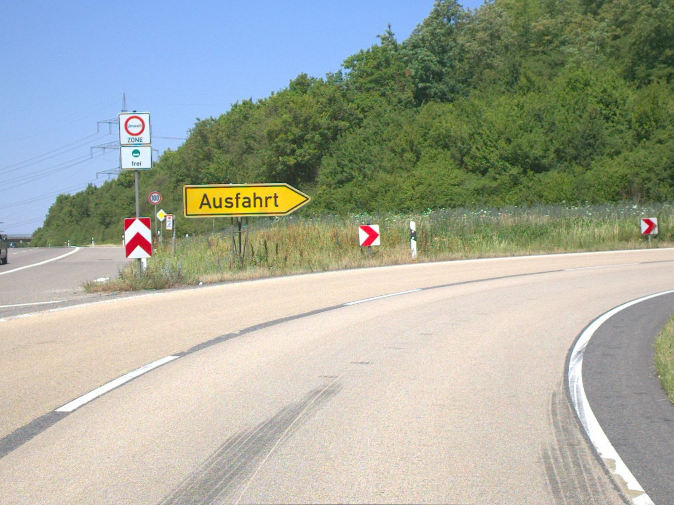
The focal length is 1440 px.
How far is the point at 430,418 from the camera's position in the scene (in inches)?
416

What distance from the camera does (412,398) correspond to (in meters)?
11.6

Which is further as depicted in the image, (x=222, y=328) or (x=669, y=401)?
(x=222, y=328)

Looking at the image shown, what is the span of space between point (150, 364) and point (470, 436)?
15.3ft

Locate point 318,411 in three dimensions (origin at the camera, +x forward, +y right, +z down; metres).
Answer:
(10.66, -0.14, 1.17)

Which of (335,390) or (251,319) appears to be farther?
(251,319)

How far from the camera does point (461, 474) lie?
27.5 ft

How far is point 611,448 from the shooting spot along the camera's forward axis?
9.39m

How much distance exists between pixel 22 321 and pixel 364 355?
5.77 meters

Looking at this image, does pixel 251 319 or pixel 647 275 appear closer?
pixel 251 319

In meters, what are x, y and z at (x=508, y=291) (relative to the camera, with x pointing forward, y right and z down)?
(24.29, 2.89, 0.65)

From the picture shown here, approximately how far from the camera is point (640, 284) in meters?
26.6

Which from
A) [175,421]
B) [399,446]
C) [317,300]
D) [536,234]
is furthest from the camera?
[536,234]

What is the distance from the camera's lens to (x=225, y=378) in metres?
12.6

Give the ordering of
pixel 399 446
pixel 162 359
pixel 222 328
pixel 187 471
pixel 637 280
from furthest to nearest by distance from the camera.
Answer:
pixel 637 280 → pixel 222 328 → pixel 162 359 → pixel 399 446 → pixel 187 471

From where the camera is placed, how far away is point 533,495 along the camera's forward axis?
25.7 ft

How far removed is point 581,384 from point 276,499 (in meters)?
5.68

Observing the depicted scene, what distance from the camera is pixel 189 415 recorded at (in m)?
10.4

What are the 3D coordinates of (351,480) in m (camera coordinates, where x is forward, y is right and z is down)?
(8.10, 0.08, 1.28)

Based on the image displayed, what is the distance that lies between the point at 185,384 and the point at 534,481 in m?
4.58

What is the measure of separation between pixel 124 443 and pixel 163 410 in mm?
1482

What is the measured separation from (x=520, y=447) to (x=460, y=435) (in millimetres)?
579

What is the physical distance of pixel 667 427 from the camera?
34.1 feet
